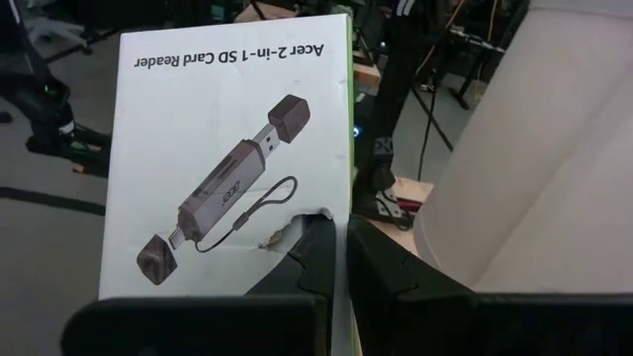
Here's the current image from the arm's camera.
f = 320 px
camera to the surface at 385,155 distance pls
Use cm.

59.3

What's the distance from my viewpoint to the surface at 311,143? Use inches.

4.3

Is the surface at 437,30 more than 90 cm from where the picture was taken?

No.

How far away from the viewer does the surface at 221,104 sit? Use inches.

4.6

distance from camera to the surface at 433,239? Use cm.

25.1

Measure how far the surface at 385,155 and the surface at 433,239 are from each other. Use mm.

355

